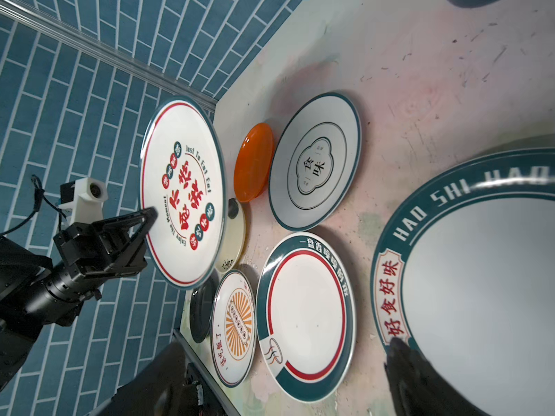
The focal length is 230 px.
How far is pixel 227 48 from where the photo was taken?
0.64 meters

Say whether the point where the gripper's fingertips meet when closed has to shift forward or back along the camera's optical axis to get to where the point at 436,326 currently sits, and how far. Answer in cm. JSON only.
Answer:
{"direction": "forward", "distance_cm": 9.0}

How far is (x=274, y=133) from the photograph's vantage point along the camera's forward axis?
0.46 meters

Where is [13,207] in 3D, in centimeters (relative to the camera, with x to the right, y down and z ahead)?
(-62.7, -0.1, 56.6)

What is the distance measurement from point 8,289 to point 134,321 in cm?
47.8

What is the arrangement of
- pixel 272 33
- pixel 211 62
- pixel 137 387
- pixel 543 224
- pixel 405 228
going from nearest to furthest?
1. pixel 137 387
2. pixel 543 224
3. pixel 405 228
4. pixel 272 33
5. pixel 211 62

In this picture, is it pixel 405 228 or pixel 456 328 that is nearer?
pixel 456 328

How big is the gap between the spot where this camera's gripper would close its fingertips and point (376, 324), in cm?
15.2

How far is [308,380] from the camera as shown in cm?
26.3

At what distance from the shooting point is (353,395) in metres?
0.23

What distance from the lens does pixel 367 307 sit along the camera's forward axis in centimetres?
23.6

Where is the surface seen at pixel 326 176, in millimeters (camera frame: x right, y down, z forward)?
(65, -38, 313)

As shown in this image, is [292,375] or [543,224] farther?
[292,375]

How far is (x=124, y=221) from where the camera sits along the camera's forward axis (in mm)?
309

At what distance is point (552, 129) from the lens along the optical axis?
0.508 feet

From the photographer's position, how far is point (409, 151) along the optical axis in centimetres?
23.0

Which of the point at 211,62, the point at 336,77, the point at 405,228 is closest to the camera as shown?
the point at 405,228

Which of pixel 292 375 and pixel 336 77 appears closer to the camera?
pixel 292 375

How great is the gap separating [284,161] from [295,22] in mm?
284

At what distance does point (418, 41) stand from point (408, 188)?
14.7cm

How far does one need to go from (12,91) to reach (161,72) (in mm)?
352

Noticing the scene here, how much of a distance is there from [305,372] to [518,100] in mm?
313

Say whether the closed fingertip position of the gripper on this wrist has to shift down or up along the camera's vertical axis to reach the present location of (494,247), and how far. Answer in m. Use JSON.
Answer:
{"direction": "up", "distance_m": 0.028}

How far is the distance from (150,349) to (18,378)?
274mm

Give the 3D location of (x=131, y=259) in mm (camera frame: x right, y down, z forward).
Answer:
(-193, 64, 310)

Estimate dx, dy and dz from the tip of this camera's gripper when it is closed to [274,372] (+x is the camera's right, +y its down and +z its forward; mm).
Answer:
(-5, 152, 214)

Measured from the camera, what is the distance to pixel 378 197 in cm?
24.9
